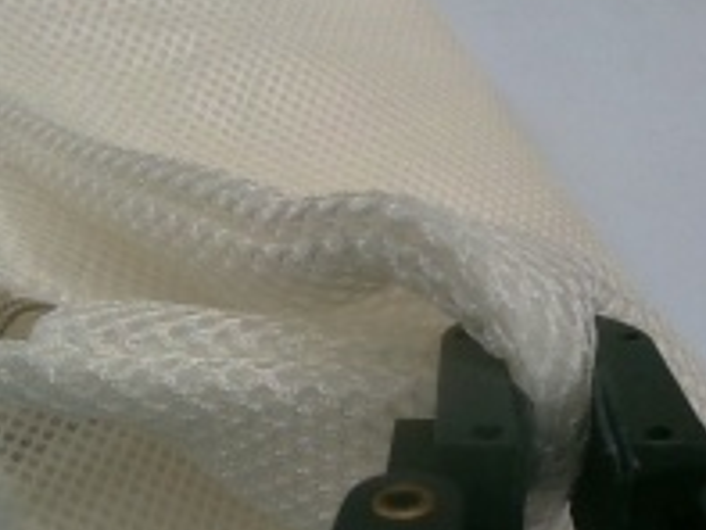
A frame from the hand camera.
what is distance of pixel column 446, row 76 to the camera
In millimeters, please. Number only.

317

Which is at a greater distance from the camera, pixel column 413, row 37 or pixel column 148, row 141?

pixel column 413, row 37

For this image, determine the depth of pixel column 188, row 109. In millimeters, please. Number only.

275

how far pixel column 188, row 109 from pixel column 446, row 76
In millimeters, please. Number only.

104

